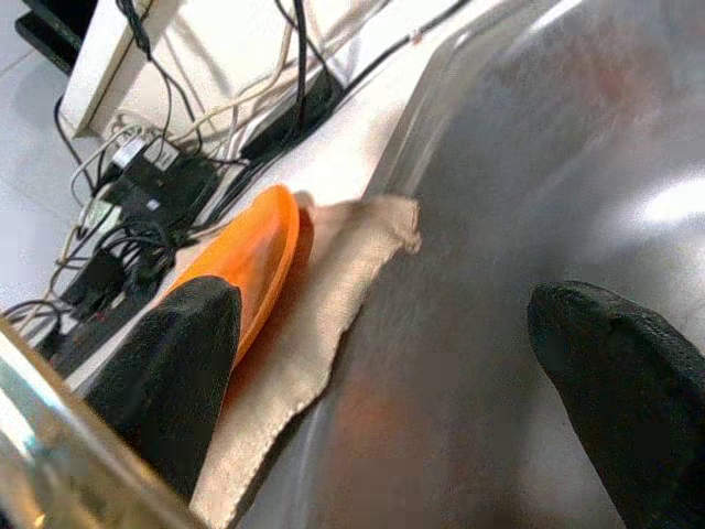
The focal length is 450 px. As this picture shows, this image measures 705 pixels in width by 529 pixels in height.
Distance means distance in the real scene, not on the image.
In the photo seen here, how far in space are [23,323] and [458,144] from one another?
74.1cm

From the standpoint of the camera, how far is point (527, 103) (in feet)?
0.908

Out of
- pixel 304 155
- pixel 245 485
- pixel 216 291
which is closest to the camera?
pixel 216 291

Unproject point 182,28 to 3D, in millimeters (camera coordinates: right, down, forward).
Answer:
(-194, -268, 516)

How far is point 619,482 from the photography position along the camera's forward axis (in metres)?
0.076

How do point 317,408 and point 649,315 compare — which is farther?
point 317,408

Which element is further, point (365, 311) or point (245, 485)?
point (365, 311)

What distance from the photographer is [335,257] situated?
0.664ft

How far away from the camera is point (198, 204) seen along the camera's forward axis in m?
0.646

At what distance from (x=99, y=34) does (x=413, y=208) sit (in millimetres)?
566

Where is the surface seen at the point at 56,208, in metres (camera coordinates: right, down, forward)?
(-0.500, -0.086, 0.759)

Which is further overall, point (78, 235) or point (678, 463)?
point (78, 235)

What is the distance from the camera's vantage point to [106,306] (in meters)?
0.537

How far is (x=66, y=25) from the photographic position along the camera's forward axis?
0.678 meters

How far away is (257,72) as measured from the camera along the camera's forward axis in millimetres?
521

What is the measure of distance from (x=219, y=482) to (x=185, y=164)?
58.1 cm

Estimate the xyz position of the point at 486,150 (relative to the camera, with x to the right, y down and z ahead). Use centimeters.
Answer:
(8.4, -6.7, 27.5)

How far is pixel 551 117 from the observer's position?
0.926ft

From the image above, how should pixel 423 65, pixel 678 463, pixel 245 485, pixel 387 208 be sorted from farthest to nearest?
pixel 423 65 > pixel 387 208 > pixel 245 485 > pixel 678 463

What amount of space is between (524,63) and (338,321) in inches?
8.22

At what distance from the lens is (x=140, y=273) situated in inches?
21.35

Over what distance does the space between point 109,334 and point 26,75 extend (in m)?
0.539

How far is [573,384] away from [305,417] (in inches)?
4.10
